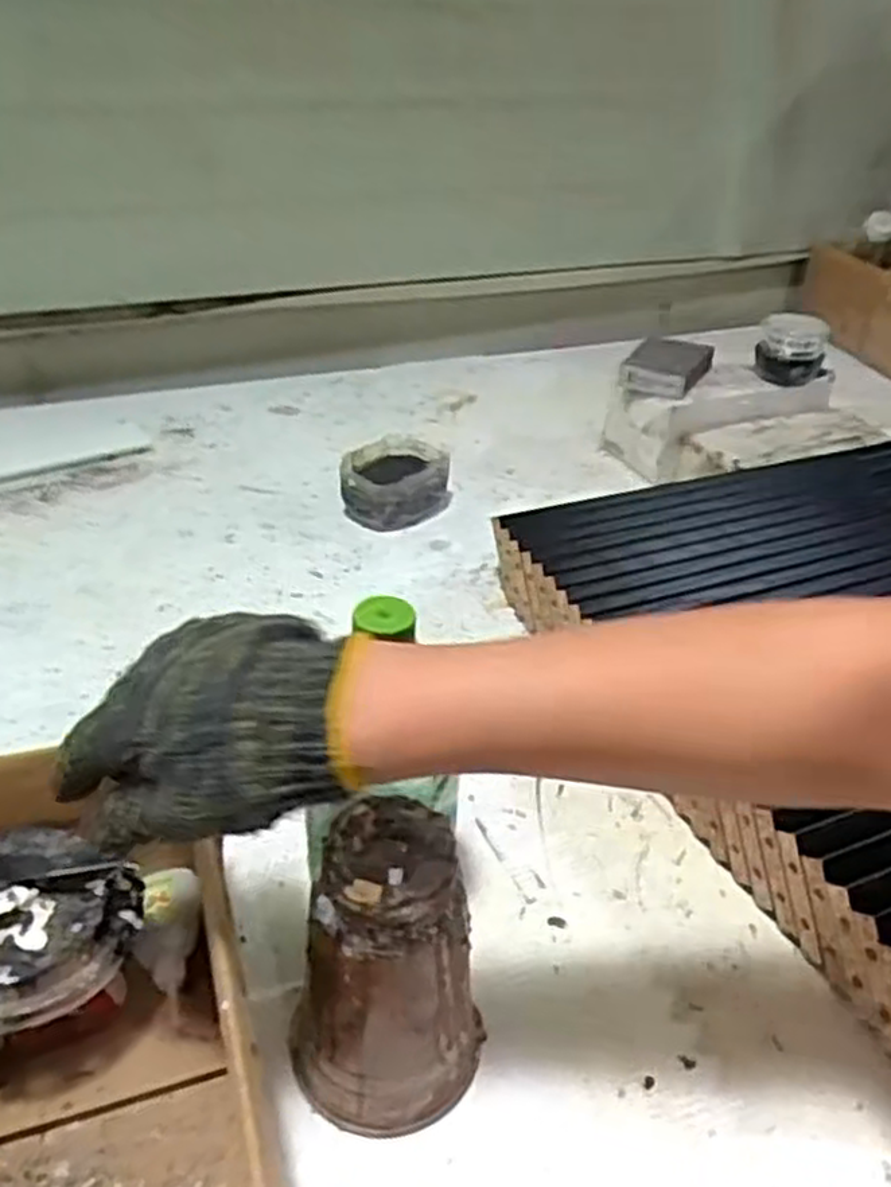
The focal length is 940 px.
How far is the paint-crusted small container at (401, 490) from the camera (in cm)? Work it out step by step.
Edges: (339, 484), (449, 484)
Physical size ≈ 10.8 cm
Apparent size = 449 - 339 = 110 px
Distance from the camera = focal length · physical size / apparent size = 940 · 10.8 / 110 = 92.3 cm
